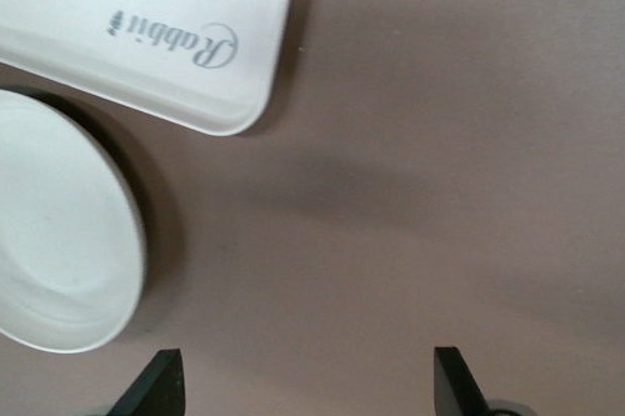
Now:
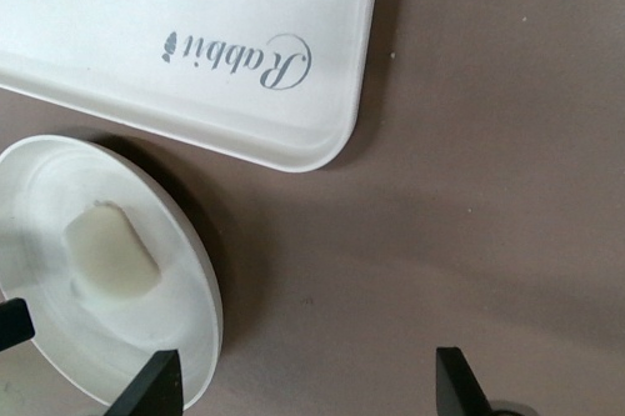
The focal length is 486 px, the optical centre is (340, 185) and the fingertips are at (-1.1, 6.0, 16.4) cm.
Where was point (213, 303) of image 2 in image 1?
[139, 253]
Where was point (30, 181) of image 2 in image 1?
out of view
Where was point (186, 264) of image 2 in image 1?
[114, 214]
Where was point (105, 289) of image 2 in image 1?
[30, 236]
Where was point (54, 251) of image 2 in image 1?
out of view
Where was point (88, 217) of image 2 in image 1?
[20, 167]
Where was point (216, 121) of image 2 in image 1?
[152, 89]
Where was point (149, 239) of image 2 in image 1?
[79, 190]
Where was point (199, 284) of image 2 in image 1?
[126, 234]
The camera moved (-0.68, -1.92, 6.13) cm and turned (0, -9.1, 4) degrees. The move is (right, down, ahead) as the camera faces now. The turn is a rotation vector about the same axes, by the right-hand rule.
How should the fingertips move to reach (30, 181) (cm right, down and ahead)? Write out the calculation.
In image 1: out of view, so can't triangulate
Estimated depth ~ 32.0 cm
Right of the camera ~ -20.7 cm
Down from the camera ~ -0.3 cm
From the fingertips = (right, down, depth) - fingertips = (-20.7, -0.3, 32.0) - (-1.1, 6.0, 16.4) = (-19.6, -6.3, 15.6) cm
Is that point where the fingertips would close? no
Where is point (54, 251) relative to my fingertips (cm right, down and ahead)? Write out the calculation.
In image 1: out of view, so can't triangulate
Estimated depth ~ 34.3 cm
Right of the camera ~ -20.4 cm
Down from the camera ~ 4.7 cm
From the fingertips = (right, down, depth) - fingertips = (-20.4, 4.7, 34.3) - (-1.1, 6.0, 16.4) = (-19.3, -1.3, 17.9) cm
Is that point where the fingertips would close? no
